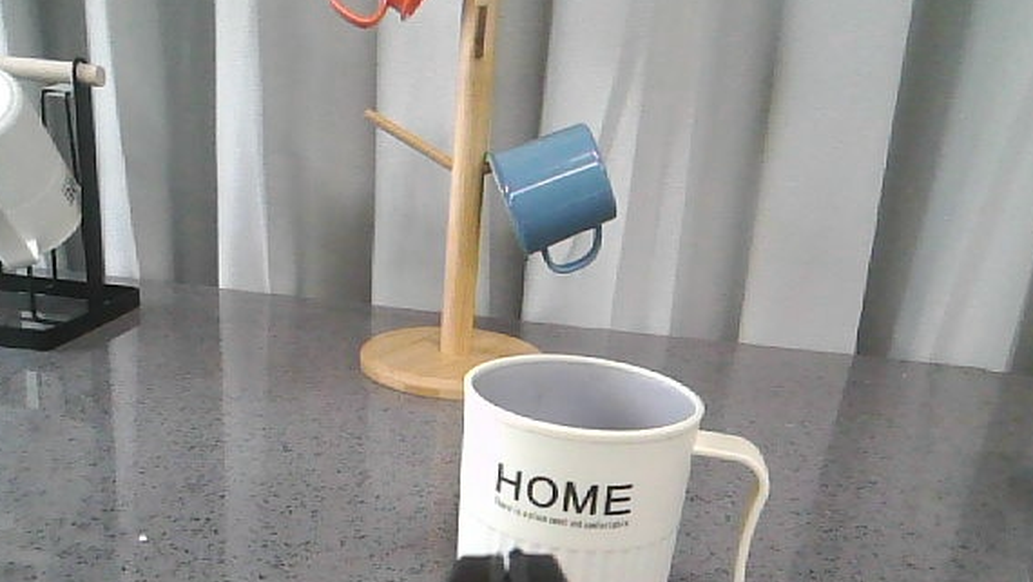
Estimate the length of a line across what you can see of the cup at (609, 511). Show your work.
Actual size ≈ 10.3 cm
Edge pixels: (460, 481), (751, 541)
Size in the image = √((751 − 460)² + (541 − 481)²) = 297 px
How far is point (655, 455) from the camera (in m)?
0.281
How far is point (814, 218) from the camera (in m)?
0.709
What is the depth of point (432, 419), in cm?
53.4
